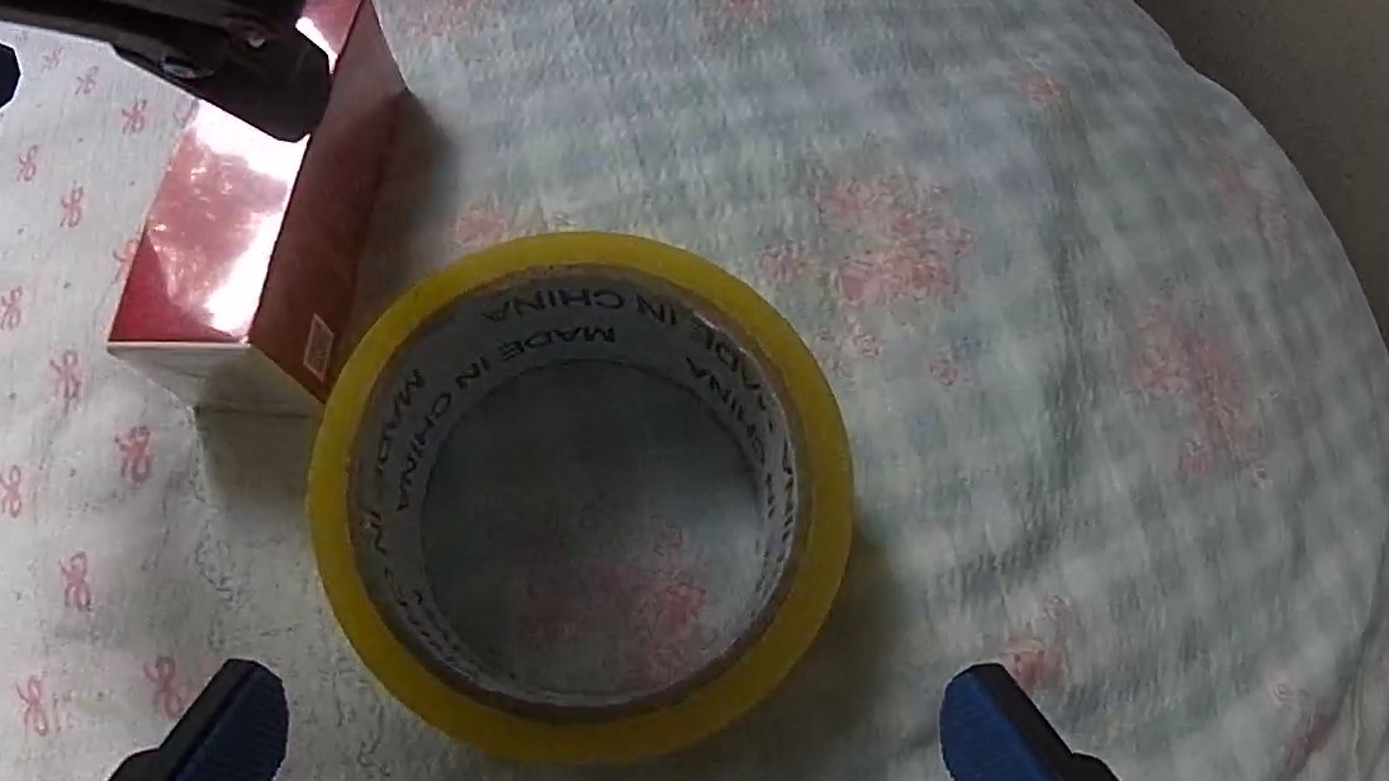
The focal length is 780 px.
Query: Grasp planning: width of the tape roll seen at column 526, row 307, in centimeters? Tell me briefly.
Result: The true width of the tape roll seen at column 526, row 307 is 9.3 cm.
